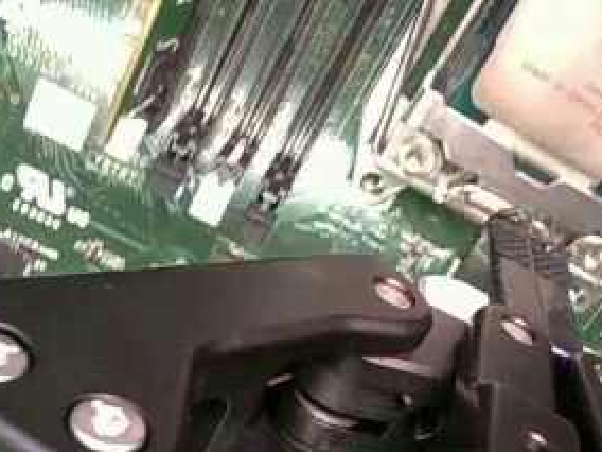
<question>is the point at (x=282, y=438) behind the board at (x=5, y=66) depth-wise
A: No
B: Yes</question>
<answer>A</answer>
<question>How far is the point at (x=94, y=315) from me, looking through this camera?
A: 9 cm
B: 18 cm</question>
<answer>A</answer>
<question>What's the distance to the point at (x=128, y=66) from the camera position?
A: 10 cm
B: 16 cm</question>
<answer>B</answer>
